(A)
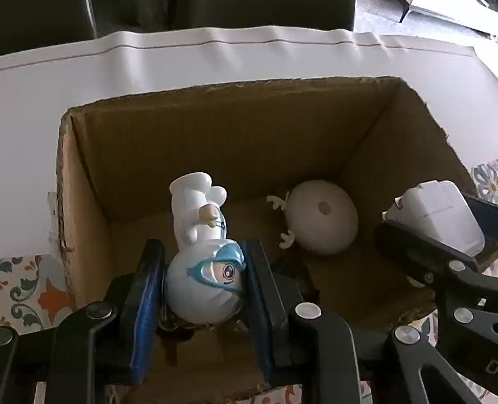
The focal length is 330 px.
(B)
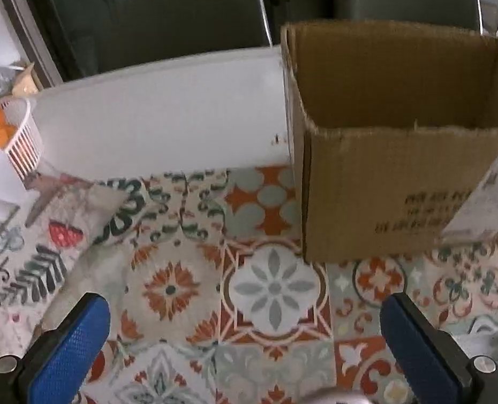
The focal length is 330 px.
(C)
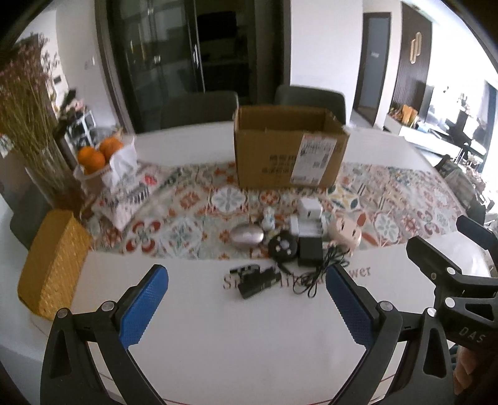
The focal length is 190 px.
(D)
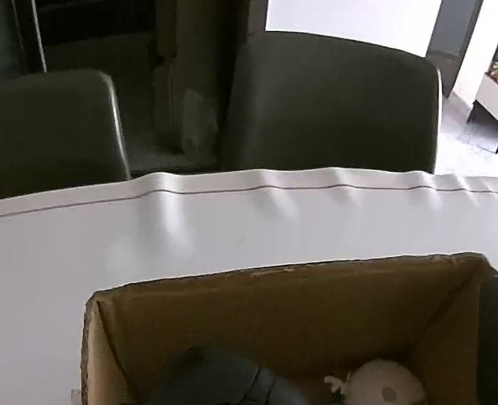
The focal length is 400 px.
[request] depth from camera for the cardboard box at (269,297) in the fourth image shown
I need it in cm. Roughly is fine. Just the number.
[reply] 21
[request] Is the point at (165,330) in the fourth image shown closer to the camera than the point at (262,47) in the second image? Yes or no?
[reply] Yes.
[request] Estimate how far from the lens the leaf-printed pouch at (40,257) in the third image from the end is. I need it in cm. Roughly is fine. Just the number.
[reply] 26
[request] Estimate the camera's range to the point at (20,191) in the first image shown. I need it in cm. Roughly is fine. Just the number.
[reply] 27
